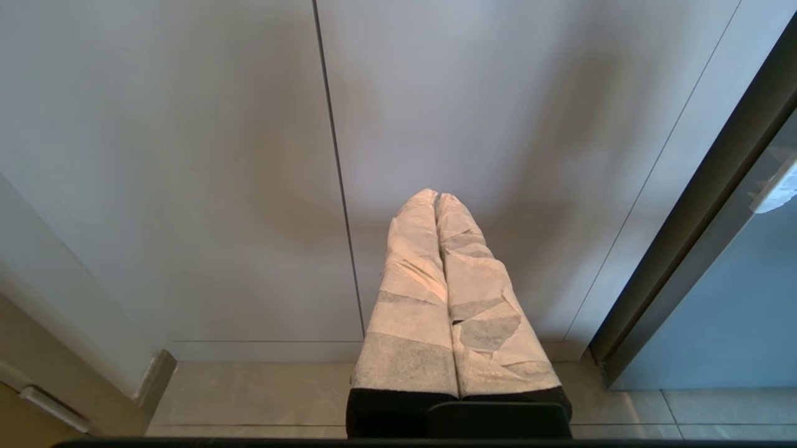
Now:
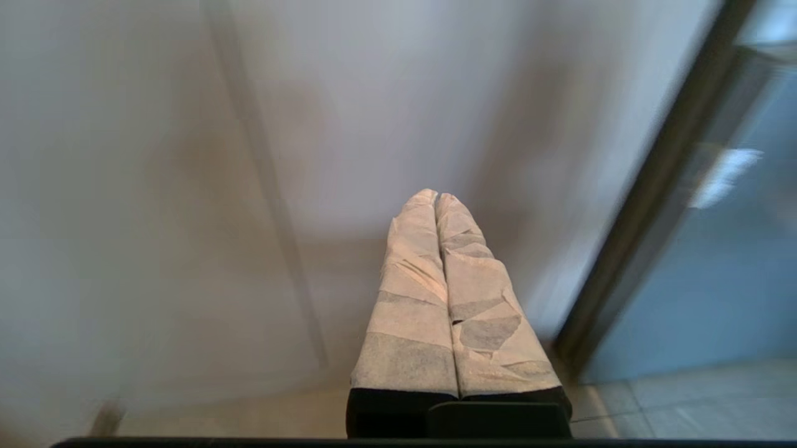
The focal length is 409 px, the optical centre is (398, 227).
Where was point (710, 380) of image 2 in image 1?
[758, 402]
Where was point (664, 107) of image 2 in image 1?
[732, 107]
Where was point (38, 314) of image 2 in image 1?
[117, 260]
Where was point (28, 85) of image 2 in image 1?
[135, 51]
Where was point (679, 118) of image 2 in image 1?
[748, 119]
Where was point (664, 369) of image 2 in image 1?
[705, 384]
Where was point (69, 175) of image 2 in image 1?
[157, 134]
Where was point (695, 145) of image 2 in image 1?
[764, 148]
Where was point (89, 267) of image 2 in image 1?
[163, 221]
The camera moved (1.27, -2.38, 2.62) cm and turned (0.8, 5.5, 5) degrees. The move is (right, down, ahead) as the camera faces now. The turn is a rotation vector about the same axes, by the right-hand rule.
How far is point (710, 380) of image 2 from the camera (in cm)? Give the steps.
In image 1: (758, 402)
Lens distortion: small
Corrected for the turn = (758, 402) rotated by (-0.8, -5.5, -5) degrees = (708, 367)
Parallax in y = 367 - 380 = -13 px
Pixels from centre = 367 - 227 = 140 px
Depth = (focal length * move down - pixels from centre * move ahead) / parallax = (409 * (-2.38) - 140 * 2.62) / (-13) = (-973.42 - 366.8) / (-13) = -1340.22 / (-13) = 103.1 cm
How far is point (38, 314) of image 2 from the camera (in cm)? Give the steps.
In image 1: (117, 260)
Lens distortion: small
Corrected for the turn = (117, 260) rotated by (-0.8, -5.5, -5) degrees = (59, 297)
Parallax in x = 59 - 38 = 21 px
Pixels from centre = 59 - 398 = -339 px
Depth = (focal length * move right - pixels from centre * move ahead) / parallax = (409 * 1.27 - (-339) * 2.62) / 21 = (519.43 - (-888.18)) / 21 = 1407.61 / 21 = 67.0 cm
